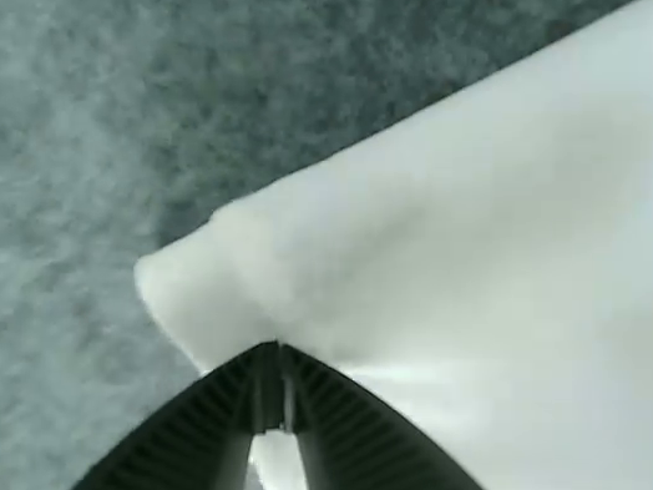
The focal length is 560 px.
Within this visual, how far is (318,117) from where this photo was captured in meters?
0.116

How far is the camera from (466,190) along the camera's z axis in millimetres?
115

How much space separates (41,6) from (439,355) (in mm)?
108

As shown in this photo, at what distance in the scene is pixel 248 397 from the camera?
110mm

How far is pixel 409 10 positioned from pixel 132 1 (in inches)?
2.08

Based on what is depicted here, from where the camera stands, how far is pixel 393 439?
0.313 feet

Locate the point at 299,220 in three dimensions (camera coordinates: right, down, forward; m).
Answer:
(-0.006, -0.005, 0.116)

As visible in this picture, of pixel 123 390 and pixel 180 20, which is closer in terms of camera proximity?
pixel 180 20

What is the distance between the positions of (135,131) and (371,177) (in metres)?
0.050

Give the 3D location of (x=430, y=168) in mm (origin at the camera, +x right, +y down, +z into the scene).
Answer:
(21, -15, 114)

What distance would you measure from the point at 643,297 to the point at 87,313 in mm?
123

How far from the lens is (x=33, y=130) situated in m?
0.115

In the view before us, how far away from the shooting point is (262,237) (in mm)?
117

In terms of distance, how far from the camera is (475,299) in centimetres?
12.2

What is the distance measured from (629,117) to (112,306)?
0.115 meters

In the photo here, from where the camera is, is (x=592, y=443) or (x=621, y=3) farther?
(x=592, y=443)

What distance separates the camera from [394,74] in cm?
11.3

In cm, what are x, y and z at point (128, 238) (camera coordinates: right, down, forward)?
(-4.3, -0.1, 12.3)

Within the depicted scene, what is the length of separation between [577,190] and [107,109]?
96 mm

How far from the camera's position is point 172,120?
115 mm

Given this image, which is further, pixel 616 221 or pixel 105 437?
pixel 105 437
